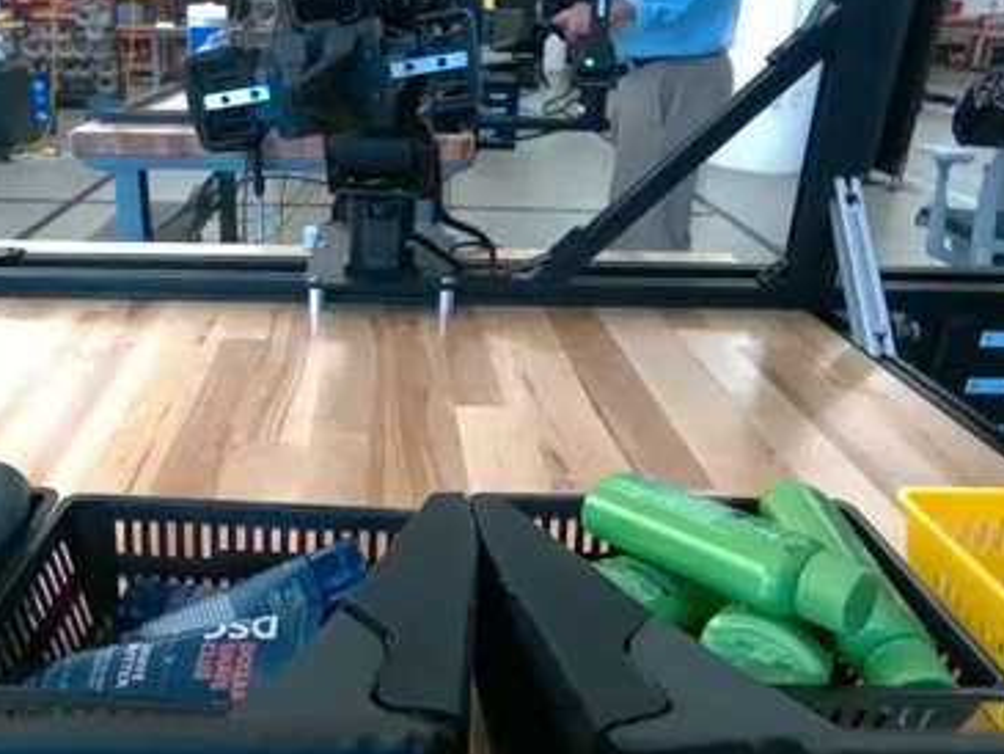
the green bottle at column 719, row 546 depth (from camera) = 29.6 cm
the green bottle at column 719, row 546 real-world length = 10.0 cm
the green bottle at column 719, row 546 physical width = 2.9 cm
